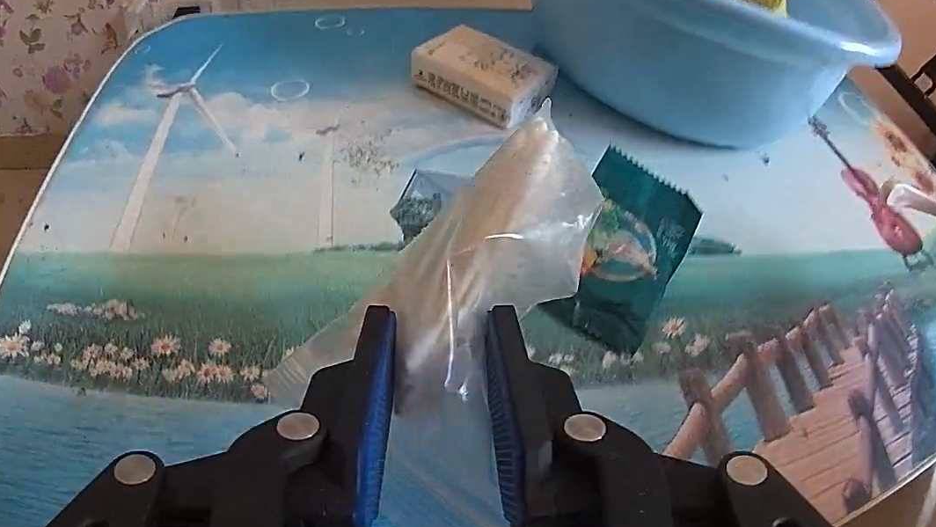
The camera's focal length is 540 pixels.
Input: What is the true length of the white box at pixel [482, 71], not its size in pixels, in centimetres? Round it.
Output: around 7 cm
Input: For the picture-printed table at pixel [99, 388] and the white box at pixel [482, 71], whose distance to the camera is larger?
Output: the white box
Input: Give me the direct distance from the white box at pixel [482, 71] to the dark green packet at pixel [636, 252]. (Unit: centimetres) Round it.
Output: around 12 cm
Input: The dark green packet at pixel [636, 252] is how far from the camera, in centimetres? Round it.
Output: around 20 cm
